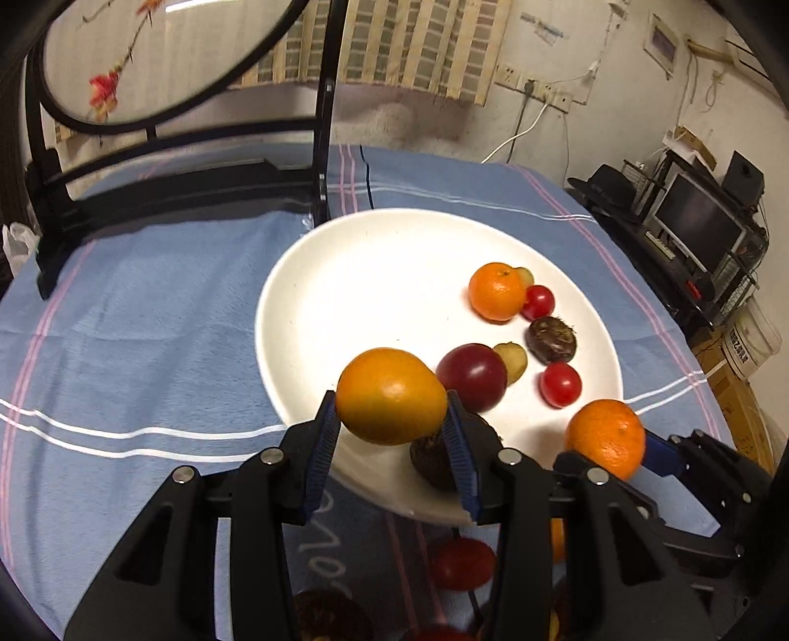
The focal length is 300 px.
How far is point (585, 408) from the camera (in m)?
0.118
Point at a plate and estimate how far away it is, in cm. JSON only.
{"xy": [379, 276], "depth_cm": 23.4}
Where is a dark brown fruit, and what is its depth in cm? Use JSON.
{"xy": [549, 339], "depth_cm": 19.5}
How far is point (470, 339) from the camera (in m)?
0.210
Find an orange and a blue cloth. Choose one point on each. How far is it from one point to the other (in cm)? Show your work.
Orange: at (390, 397), depth ≈ 9.7 cm
Blue cloth: at (165, 301), depth ≈ 18.9 cm
Gap across the image ≈ 18.0 cm
Depth gap = 18.9 - 9.7 = 9.2 cm
Distance = sqrt(gap across the image^2 + depth gap^2) = sqrt(18.0^2 + 9.2^2) = 20.2 cm
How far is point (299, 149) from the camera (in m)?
0.390
